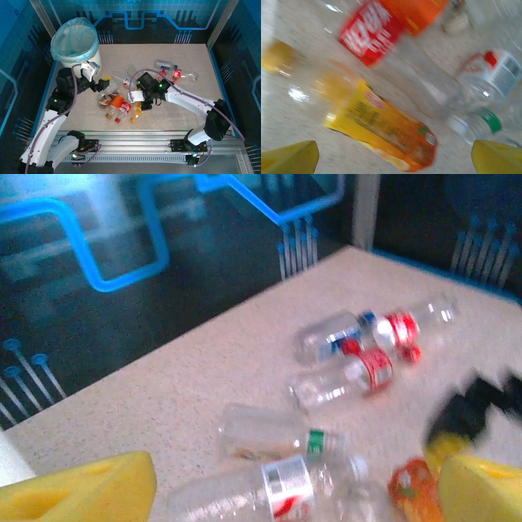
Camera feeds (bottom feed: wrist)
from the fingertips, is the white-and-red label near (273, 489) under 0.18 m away No.
